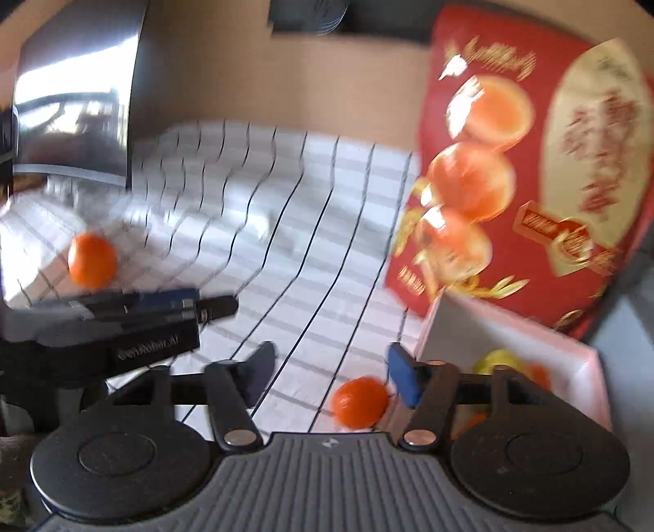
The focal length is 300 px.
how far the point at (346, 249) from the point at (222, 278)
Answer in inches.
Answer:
6.3 in
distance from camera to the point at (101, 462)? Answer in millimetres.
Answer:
38 mm
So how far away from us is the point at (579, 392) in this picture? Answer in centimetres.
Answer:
22.1 cm
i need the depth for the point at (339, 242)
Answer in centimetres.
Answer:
38.0 cm
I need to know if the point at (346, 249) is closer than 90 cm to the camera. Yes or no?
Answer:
yes
